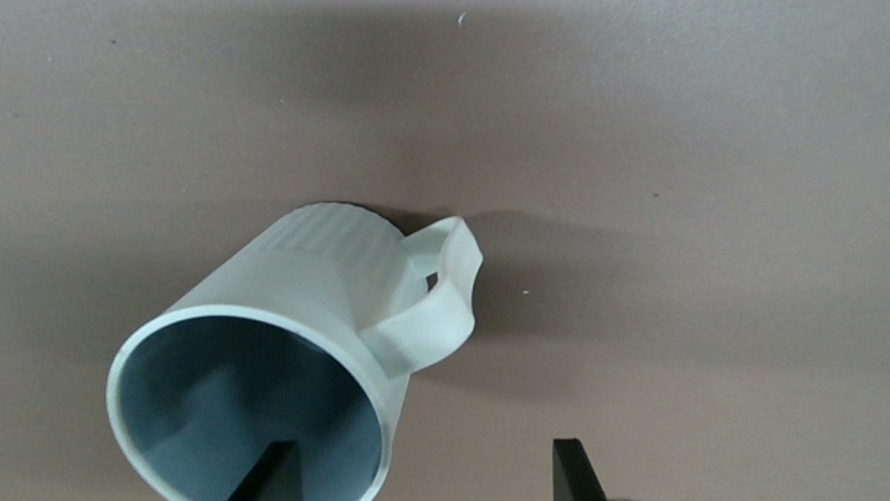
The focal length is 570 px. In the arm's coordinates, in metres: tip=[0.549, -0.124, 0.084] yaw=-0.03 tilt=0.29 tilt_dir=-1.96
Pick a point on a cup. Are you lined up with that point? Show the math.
Cup: at (322, 319)
Where the gripper would land: (459, 311)
Gap right in the image ≈ -0.027 m
Gap up in the image ≈ 0.043 m
Image right, in the arm's axes = (cos(yaw), sin(yaw)) = (cos(-0.03), sin(-0.03)) = (1.000, -0.030)
Image up, in the arm's axes = (-sin(yaw), cos(yaw)) = (0.030, 1.000)
Move = gap right × image right + gap up × image up = -0.027 × (1.000, -0.030) + 0.043 × (0.030, 1.000) = (-0.026, 0.044) m
Goal = tip + move = (0.549, -0.124) + (-0.026, 0.044) = (0.523, -0.080) m
Distance to move = √((-0.026)² + 0.044²) = 0.051 m
Lined up (within 0.02 m)? 0.051 ≥ 0.02, so no
